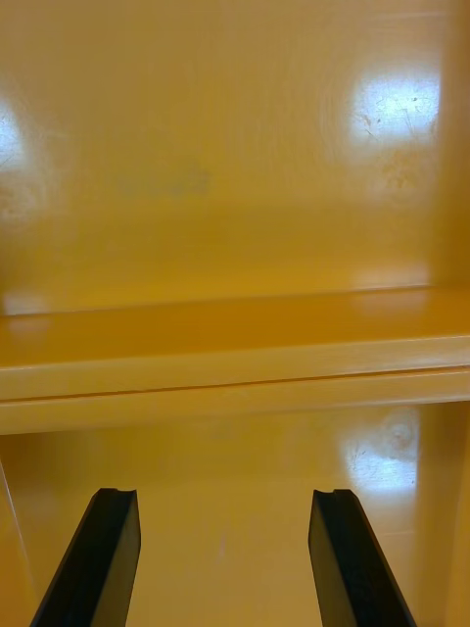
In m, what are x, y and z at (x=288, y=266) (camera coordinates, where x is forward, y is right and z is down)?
(0.215, 0.034, -0.026)

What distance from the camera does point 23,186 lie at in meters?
0.198

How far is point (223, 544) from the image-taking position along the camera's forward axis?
0.269 m

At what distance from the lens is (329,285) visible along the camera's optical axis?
218 mm

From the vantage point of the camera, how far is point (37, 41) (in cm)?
18.0

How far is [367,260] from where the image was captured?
0.706 feet

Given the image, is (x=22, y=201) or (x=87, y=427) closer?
(x=87, y=427)

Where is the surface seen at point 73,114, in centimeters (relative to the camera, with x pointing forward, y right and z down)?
(18.9, -7.5, -9.8)

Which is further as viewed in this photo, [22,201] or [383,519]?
[383,519]

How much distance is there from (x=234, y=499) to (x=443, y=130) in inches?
9.88

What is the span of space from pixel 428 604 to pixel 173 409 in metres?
0.284

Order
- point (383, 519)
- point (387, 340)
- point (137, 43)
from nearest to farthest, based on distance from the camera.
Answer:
point (387, 340) < point (137, 43) < point (383, 519)

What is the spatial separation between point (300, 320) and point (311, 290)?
0.126 ft

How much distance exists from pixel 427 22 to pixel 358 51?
0.034 meters

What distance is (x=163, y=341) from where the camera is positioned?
17.4 centimetres

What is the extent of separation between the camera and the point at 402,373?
16.4cm

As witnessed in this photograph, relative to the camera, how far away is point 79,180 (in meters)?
0.198

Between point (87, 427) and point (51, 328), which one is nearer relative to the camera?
point (87, 427)

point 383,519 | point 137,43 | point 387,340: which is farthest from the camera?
point 383,519

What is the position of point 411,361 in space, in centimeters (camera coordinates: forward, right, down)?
(16.3, 7.8, 2.1)

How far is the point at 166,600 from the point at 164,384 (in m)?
0.218

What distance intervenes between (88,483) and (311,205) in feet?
0.724

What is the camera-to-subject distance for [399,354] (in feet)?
0.532
